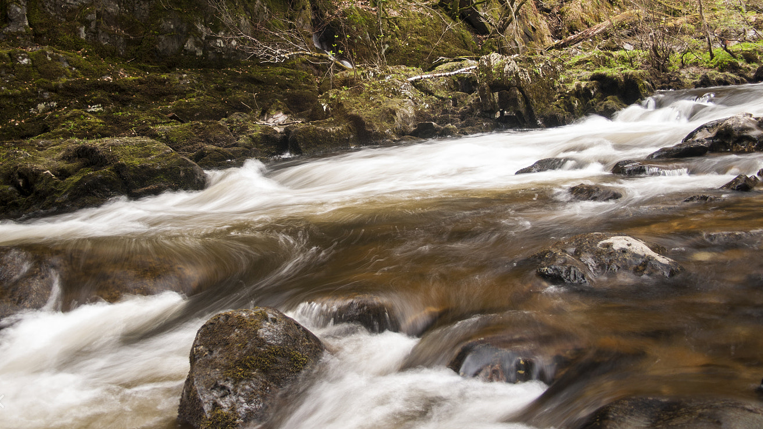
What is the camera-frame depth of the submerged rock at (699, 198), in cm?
491.8
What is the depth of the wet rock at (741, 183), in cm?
502.7
